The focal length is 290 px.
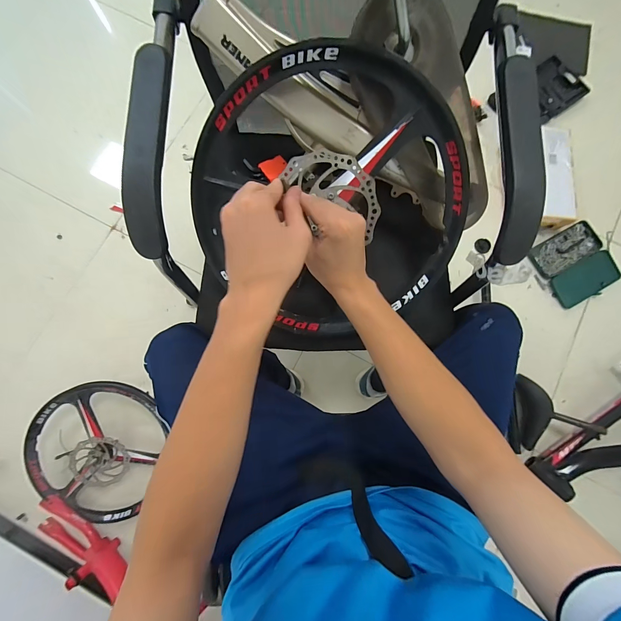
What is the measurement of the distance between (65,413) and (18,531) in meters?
0.358

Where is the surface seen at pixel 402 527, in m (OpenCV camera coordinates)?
(0.122, 0.289, 0.391)

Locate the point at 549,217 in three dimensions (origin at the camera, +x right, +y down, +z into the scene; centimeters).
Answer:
(82.1, -31.9, 101.0)

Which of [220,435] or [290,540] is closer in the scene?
[220,435]

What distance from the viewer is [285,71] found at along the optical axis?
400 mm

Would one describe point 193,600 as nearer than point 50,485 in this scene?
Yes

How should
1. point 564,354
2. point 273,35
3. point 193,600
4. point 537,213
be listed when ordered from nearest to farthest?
point 193,600
point 537,213
point 273,35
point 564,354

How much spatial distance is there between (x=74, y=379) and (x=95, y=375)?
66mm

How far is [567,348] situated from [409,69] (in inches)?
42.10

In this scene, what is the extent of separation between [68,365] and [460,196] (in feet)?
4.321

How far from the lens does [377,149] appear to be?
0.416 metres

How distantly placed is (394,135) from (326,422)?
447mm

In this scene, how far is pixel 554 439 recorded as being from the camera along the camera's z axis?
0.898 meters

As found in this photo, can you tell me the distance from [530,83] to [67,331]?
54.60 inches

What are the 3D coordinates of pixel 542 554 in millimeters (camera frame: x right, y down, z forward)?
(173, 182, 219)

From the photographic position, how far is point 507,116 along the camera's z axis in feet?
1.260

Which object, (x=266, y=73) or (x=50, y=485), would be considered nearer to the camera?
(x=266, y=73)

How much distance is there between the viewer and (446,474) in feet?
1.005

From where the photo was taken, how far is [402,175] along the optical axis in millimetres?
462

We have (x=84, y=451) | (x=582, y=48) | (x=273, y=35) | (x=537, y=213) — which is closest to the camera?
(x=537, y=213)

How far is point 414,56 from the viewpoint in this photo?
15.99 inches

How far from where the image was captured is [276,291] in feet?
0.859

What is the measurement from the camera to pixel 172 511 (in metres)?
0.237
